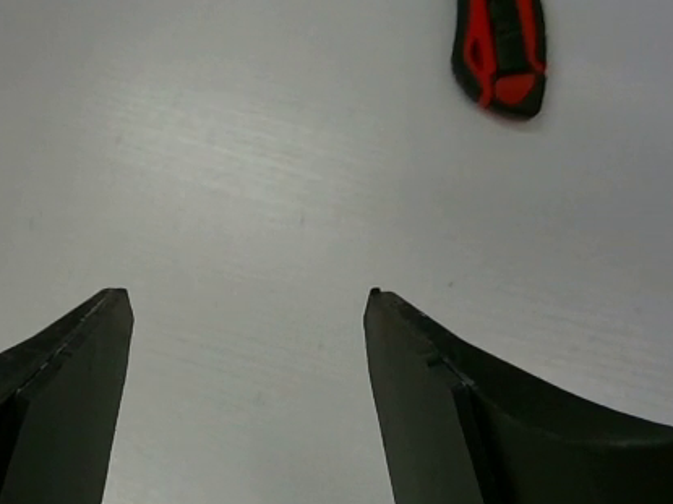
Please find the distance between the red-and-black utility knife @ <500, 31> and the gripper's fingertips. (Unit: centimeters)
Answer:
~19.3 cm
